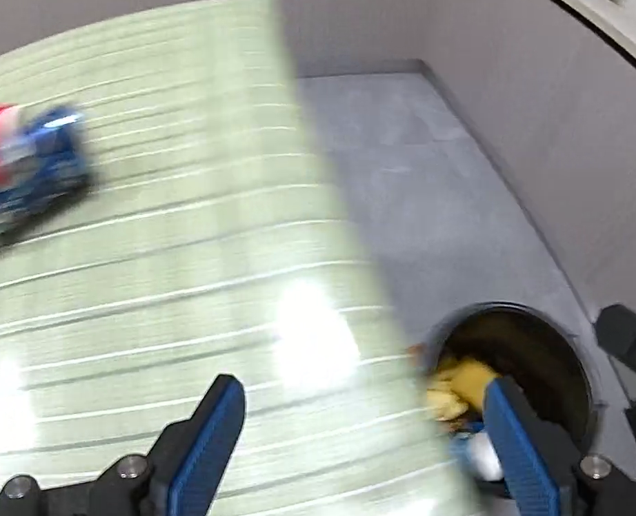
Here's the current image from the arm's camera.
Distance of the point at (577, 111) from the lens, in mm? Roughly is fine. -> 1063 millimeters
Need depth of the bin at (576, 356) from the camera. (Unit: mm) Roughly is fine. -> 444 millimeters
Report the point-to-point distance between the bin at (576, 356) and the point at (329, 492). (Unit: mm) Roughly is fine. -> 413 millimeters
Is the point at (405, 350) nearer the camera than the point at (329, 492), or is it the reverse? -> the point at (329, 492)
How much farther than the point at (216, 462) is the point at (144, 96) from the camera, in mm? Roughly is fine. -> 260 millimeters
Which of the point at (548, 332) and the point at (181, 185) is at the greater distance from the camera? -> the point at (548, 332)
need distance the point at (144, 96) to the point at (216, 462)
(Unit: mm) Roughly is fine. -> 356 millimeters
